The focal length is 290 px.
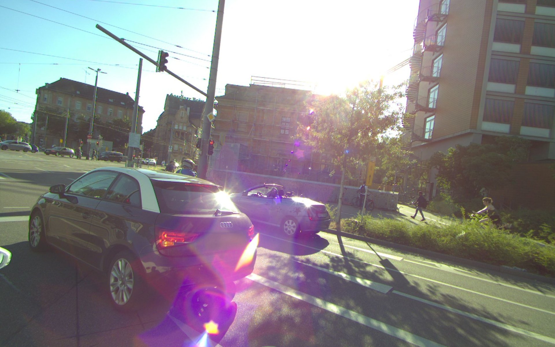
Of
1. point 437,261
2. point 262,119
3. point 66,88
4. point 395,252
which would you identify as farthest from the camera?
point 66,88

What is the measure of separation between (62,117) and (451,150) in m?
81.1

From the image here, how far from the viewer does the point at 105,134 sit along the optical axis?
252 feet

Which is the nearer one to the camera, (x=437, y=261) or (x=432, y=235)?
(x=437, y=261)

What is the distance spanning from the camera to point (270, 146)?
128 ft

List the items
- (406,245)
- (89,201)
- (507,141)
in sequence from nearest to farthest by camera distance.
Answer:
(89,201) → (406,245) → (507,141)

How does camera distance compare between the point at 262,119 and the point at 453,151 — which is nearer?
the point at 453,151

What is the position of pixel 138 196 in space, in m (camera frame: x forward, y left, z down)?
(3.25, 1.60, 0.16)

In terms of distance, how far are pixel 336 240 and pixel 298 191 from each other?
13031mm

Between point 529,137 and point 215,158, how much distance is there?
1197 inches

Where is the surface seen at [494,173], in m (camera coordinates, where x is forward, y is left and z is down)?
(21.87, -16.56, -0.54)

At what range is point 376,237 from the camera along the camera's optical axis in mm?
9834

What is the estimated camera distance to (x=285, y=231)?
27.4 feet

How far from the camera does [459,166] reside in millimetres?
24800

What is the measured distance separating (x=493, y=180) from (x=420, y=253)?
18.2 meters

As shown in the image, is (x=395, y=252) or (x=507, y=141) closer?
(x=395, y=252)

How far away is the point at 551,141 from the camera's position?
26.0m

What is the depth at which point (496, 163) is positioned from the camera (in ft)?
74.0

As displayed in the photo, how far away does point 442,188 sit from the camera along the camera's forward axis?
30.5 meters

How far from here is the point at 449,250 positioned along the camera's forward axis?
849 centimetres

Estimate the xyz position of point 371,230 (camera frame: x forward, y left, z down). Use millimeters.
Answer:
(10040, -3249, 1648)

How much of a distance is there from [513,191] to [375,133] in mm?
22974

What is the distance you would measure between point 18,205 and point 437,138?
35.9m
